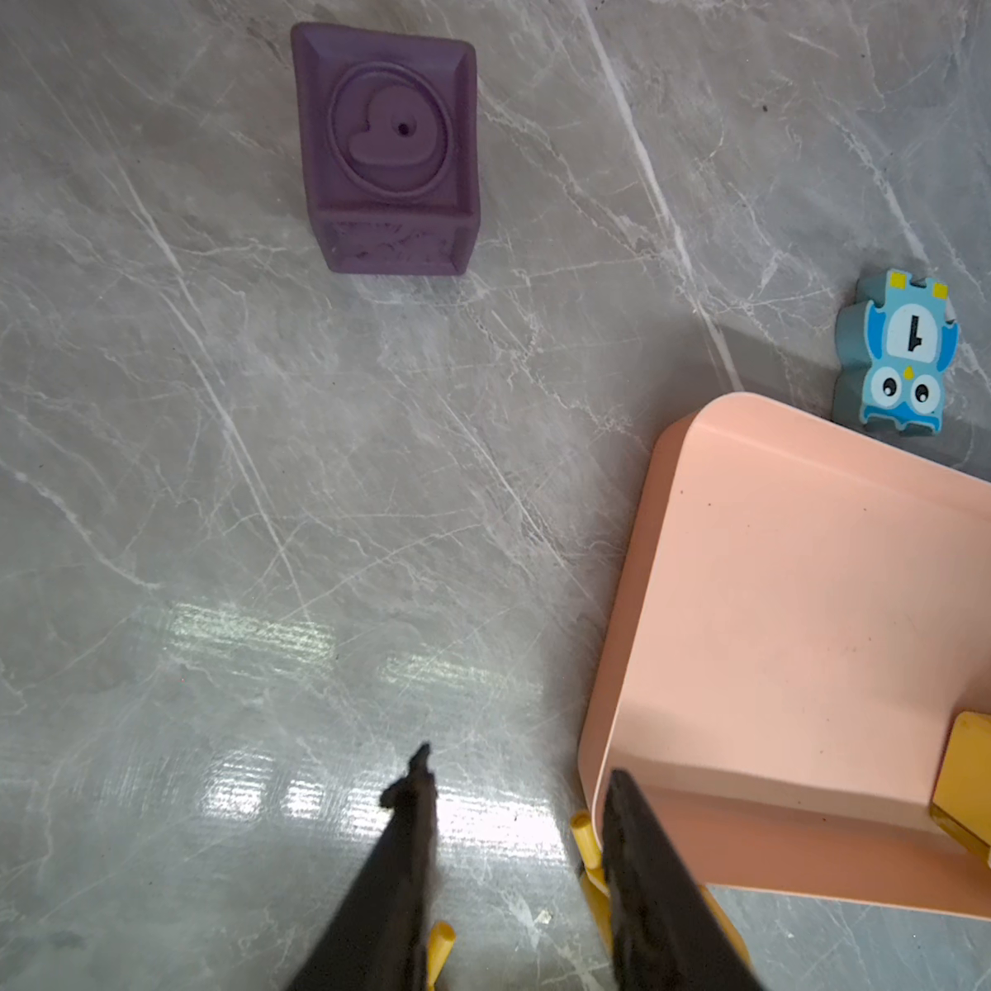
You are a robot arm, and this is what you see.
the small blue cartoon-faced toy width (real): 5.7 cm
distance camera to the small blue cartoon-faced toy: 26.2 cm
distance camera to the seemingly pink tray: 28.1 cm
